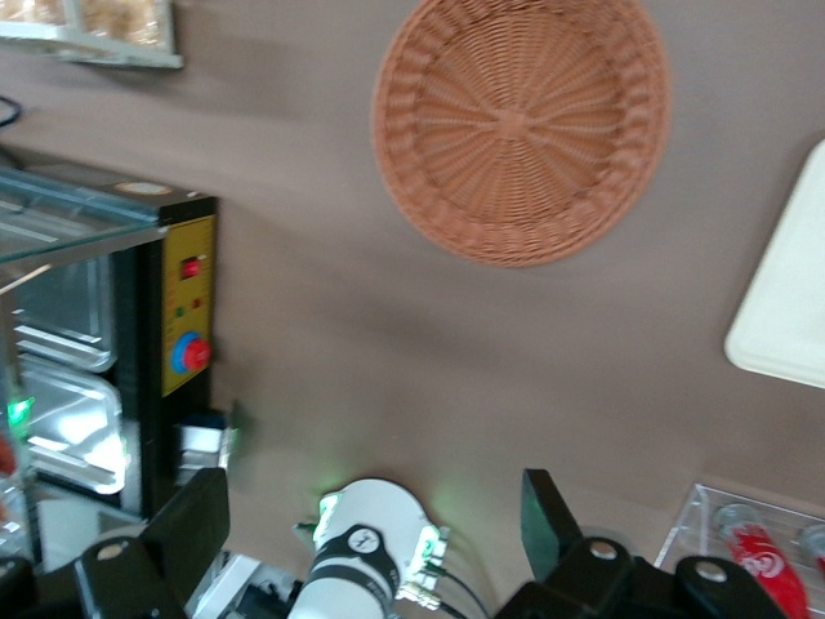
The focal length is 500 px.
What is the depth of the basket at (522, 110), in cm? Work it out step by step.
Physical span: about 28.8 cm
Opposite edges: (374, 133), (665, 133)
Apparent span = 665 - 374 = 291 px
Distance = focal length * physical span / apparent span = 500 * 28.8 / 291 = 49.5 cm
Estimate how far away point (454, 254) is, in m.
0.614
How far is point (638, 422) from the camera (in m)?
0.633
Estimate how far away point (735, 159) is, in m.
0.511
